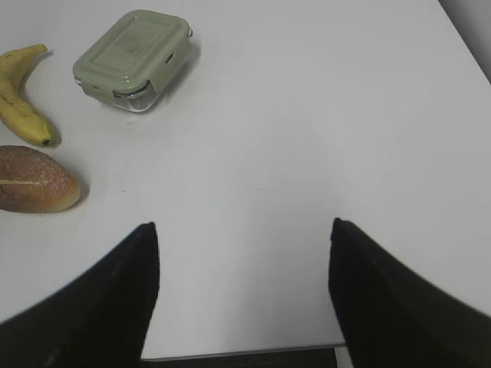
Should a hand pushing the banana toward the gripper rest on its left side, camera's view?
Answer:
yes
Quick one, camera's view: which side of the banana is farther from the gripper, right or left?
Answer:
left
